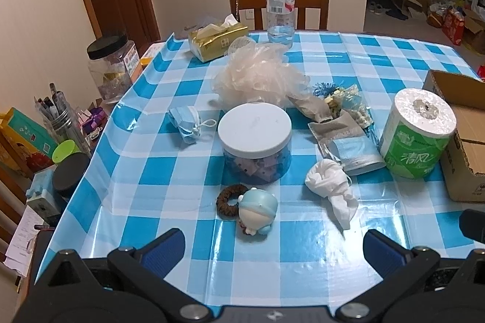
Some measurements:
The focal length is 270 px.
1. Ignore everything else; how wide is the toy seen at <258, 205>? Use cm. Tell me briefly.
Around 4.5 cm across.
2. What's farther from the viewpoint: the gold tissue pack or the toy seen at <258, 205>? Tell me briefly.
The gold tissue pack is the farther one.
